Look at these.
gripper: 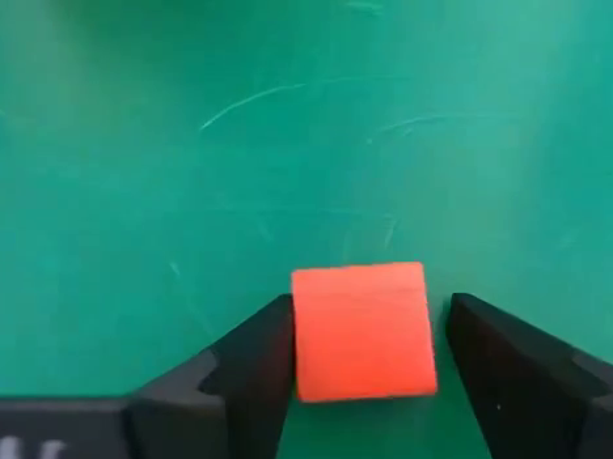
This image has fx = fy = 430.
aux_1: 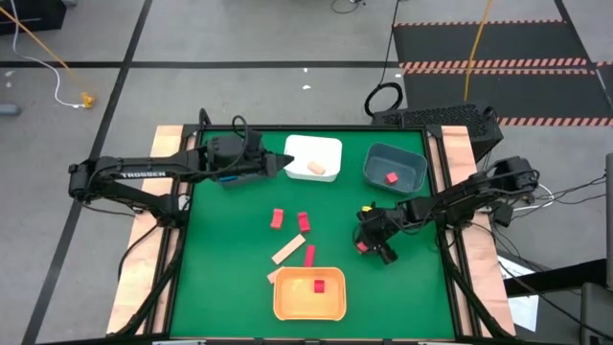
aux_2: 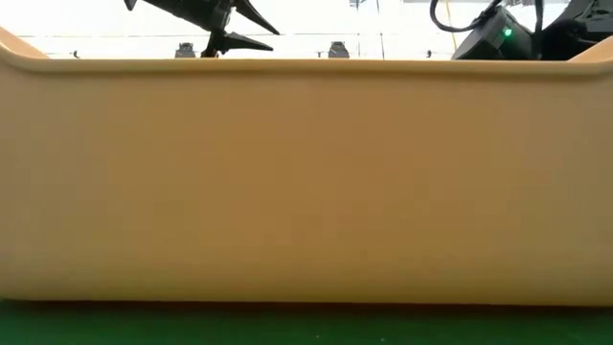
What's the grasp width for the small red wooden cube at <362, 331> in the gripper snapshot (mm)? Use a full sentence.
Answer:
The physical width of the small red wooden cube at <362, 331> in the gripper snapshot comes out to 29 mm.
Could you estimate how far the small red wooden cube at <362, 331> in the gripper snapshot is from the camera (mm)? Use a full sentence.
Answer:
The small red wooden cube at <362, 331> in the gripper snapshot has a depth from the camera of 91 mm.
